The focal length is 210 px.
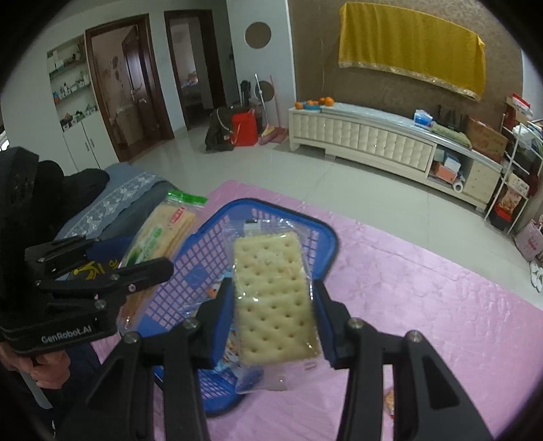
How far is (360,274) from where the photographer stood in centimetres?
33.6

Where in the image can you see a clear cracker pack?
[275,302]

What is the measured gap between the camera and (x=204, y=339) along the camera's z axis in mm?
73

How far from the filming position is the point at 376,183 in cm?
124.0

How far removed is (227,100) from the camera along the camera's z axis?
2.75 meters

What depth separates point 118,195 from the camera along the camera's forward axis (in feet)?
2.05

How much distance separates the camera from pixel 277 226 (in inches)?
5.96

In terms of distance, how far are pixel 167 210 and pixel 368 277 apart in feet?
1.06

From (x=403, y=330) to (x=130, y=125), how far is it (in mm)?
3768

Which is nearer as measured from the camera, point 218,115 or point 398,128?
point 398,128

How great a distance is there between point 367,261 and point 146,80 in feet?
9.80

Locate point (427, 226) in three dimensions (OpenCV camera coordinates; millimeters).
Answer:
(884, -25, 945)

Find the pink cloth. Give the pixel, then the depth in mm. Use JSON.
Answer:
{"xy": [424, 288], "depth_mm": 294}

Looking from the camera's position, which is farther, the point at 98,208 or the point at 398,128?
the point at 398,128

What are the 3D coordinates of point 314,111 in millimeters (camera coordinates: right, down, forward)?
(307, -879, 1320)

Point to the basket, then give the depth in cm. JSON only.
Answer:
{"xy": [325, 237], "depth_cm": 24.5}

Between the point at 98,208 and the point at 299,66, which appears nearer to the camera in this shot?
the point at 98,208

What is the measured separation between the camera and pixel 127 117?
2.31m

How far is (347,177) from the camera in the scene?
1.31 m

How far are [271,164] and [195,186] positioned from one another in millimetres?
588
